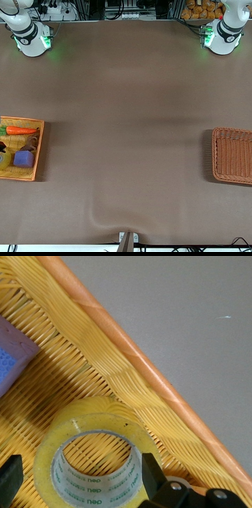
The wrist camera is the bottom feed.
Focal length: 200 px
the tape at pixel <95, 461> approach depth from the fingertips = 6cm
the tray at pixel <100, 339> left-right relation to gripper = right
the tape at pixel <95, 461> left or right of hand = right
